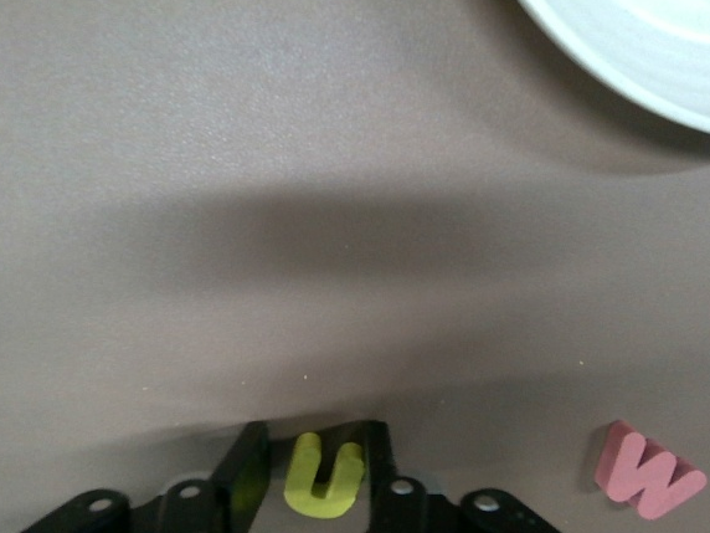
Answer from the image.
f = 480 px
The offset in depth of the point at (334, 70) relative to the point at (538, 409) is -0.026 meters.
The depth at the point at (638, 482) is 0.159 meters.
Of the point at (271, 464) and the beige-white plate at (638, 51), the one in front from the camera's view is the beige-white plate at (638, 51).
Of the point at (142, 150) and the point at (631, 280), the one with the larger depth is the point at (631, 280).
